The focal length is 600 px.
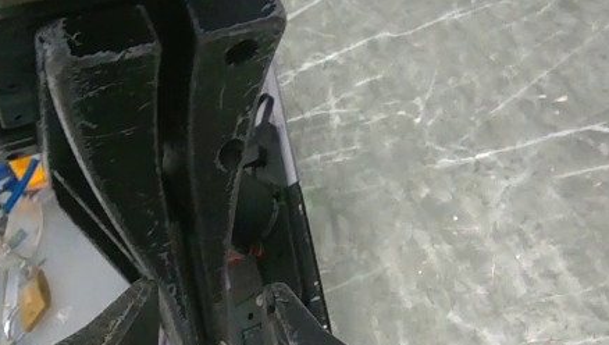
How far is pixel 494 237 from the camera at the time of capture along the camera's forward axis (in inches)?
16.12

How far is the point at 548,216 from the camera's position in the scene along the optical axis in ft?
1.290

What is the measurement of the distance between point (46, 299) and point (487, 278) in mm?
574

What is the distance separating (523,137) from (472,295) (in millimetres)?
113

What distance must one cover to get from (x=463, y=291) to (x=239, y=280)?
204mm

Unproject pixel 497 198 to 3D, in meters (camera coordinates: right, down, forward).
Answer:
(0.127, 0.018, 0.421)

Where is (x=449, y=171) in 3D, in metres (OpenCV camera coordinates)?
(0.103, 0.001, 0.453)

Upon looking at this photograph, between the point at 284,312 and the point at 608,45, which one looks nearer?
the point at 284,312

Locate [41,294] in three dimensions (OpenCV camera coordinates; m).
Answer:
(-0.344, 0.158, 0.743)

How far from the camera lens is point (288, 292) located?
0.131 meters

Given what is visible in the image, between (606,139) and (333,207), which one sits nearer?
(606,139)

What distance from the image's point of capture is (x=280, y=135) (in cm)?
58.8

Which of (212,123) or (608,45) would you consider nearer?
(212,123)

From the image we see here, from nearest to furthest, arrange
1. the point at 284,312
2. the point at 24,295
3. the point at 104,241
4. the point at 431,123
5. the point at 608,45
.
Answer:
the point at 284,312 < the point at 104,241 < the point at 608,45 < the point at 431,123 < the point at 24,295

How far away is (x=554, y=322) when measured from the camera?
363 mm

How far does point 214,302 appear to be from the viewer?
0.567 feet

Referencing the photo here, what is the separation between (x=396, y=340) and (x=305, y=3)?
38.0 cm

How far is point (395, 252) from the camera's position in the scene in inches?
17.79

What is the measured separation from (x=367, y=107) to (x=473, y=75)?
0.305 ft

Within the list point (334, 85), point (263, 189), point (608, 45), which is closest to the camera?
point (608, 45)

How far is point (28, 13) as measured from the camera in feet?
0.354

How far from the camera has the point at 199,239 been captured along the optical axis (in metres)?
0.162

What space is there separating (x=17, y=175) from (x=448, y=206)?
671 mm
